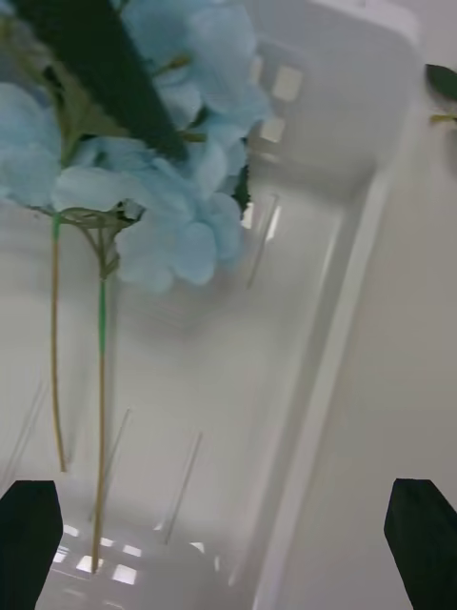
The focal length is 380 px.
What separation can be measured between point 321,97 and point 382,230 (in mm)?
114

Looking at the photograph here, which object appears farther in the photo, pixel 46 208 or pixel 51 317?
pixel 51 317

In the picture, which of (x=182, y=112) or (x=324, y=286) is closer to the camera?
(x=182, y=112)

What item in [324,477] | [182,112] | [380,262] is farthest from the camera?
[380,262]

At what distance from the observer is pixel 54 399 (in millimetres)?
244

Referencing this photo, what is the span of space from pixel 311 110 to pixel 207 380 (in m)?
0.187

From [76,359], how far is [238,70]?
19.5 cm

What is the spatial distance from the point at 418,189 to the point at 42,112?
0.269 metres

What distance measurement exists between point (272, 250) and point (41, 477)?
0.216 m

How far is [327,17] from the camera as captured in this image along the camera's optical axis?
178mm

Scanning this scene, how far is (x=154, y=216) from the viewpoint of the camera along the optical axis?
17.9 cm

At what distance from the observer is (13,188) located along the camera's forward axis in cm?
16.7

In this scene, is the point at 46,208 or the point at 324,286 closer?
the point at 46,208

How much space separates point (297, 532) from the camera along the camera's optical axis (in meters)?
0.254

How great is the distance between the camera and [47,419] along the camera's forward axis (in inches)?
9.54

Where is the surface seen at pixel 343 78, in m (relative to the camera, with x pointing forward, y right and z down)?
(0.206, 0.065, -0.126)

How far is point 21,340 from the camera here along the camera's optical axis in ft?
0.812

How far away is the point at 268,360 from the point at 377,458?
0.107 meters

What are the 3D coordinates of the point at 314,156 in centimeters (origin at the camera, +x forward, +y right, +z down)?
(26.7, 6.3, -10.7)

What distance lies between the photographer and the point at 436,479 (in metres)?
0.265

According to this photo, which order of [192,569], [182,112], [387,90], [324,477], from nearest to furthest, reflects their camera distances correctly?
[182,112], [387,90], [192,569], [324,477]

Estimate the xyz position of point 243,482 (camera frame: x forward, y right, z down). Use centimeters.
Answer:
(24.5, 1.1, 11.7)

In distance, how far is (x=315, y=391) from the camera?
9.26 inches
